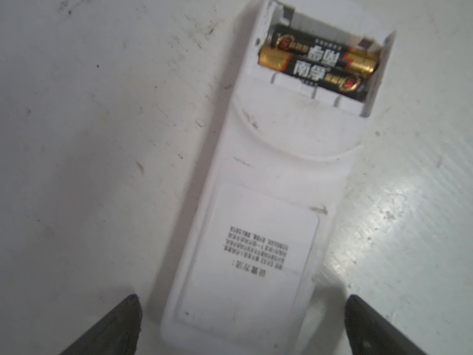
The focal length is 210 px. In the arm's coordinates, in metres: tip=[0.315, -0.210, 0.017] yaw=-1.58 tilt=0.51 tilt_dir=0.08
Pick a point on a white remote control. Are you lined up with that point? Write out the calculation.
White remote control: at (267, 177)
Going straight down, the gripper lands at: (235, 305)
Error right in the image ≈ 0.015 m
Error up in the image ≈ 0.053 m
Image right, in the arm's axes = (cos(yaw), sin(yaw)) = (cos(-1.58), sin(-1.58)) = (-0.009, -1.000)
Image up, in the arm's axes = (-sin(yaw), cos(yaw)) = (1.000, -0.009)
Move = error right · image right + error up · image up = 0.015 · (-0.009, -1.000) + 0.053 · (1.000, -0.009) = (0.053, -0.015) m
Target = tip + move = (0.315, -0.210) + (0.053, -0.015) = (0.368, -0.225) m
Length of the move = √(0.053² + (-0.015)²) = 0.055 m
Lined up (within 0.02 m)? 0.055 ≥ 0.02, so no
